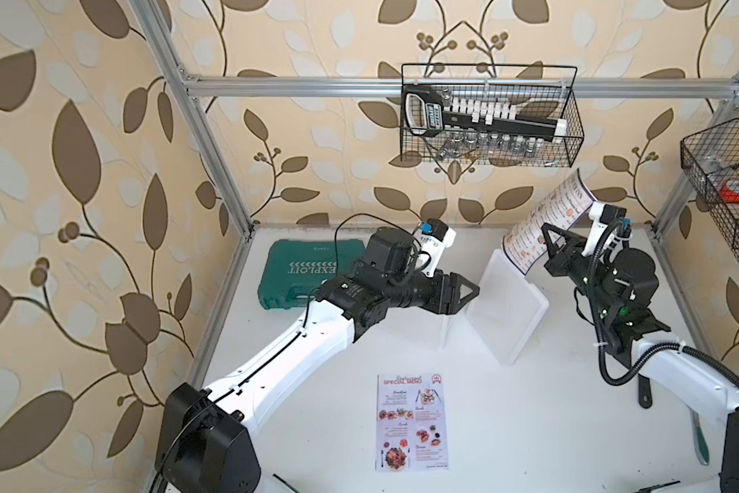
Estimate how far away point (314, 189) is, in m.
1.178
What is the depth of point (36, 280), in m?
0.611
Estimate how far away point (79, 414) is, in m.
0.680
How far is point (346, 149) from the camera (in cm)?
106.9
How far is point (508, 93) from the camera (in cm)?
92.5
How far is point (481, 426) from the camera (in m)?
0.879
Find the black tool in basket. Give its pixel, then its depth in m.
(425, 113), 0.869 m
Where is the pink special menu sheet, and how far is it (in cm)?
(410, 423), 88.1 cm
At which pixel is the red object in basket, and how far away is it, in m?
(732, 190), 0.820 m
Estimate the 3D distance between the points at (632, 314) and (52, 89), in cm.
93.1
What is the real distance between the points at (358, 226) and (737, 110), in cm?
93.6
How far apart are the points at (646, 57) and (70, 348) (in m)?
1.171
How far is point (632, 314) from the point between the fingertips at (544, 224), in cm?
22.3
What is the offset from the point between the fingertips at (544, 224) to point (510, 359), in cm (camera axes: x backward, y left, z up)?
-13.5, 3.6, -27.5
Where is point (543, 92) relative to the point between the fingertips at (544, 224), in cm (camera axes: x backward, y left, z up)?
-12.2, -3.2, 29.3
